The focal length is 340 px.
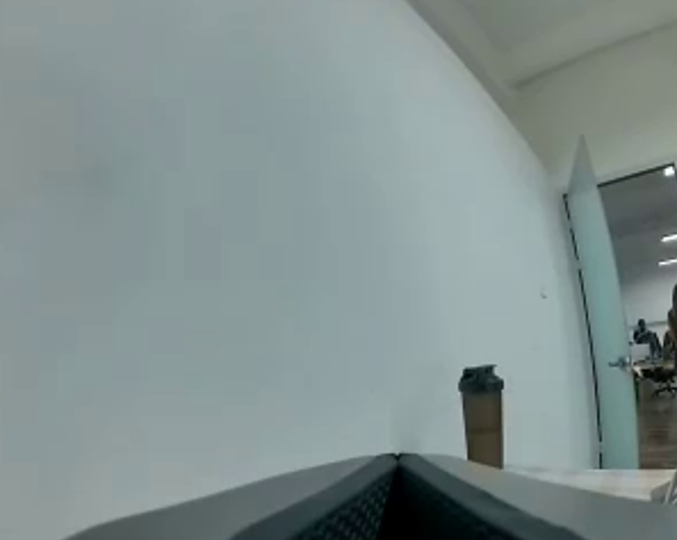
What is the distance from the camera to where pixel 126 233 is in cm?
43.5

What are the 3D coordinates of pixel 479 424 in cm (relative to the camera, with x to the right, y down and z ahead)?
(27.2, 31.2, 60.6)

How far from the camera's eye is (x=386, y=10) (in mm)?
1038

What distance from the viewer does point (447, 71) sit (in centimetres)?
126.6

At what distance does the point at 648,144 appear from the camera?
185.7cm

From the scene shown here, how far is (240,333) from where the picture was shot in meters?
0.514

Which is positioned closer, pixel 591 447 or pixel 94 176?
pixel 94 176

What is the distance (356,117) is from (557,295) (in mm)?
1463

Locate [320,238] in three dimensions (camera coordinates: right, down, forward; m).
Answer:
(-0.035, -0.061, 0.656)

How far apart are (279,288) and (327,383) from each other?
18.8 cm

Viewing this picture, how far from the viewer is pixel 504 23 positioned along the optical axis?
195.0 centimetres

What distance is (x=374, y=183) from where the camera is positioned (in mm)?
798

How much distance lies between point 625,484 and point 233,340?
0.703 m

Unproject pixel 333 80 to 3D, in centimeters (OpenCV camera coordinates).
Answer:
(-2.2, -45.5, 77.7)

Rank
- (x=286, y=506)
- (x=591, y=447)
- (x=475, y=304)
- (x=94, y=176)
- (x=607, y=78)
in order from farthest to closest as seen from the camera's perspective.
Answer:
1. (x=607, y=78)
2. (x=591, y=447)
3. (x=475, y=304)
4. (x=94, y=176)
5. (x=286, y=506)

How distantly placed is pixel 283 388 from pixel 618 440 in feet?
7.551

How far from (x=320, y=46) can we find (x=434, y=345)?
2.602ft

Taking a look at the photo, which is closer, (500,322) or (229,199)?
(229,199)

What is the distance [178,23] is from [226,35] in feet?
0.316

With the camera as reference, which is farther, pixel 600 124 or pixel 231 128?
pixel 600 124

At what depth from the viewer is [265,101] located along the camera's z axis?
24.80 inches

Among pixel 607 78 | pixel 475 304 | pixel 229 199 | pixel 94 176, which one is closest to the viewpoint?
pixel 94 176

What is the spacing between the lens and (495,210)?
49.97 inches
